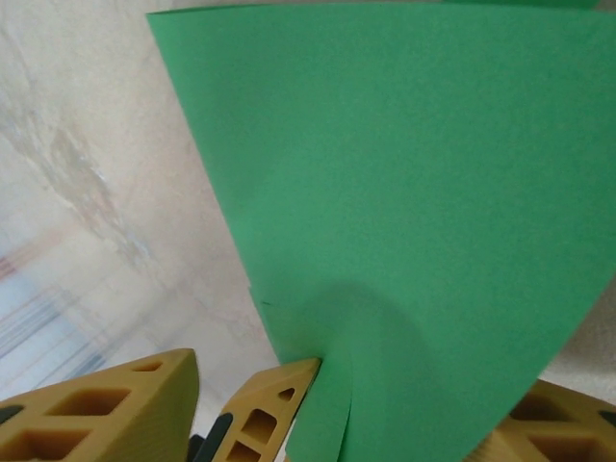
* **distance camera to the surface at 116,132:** 143 mm
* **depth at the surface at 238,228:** 115 mm
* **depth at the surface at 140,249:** 204 mm
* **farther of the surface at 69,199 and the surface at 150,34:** The surface at 69,199
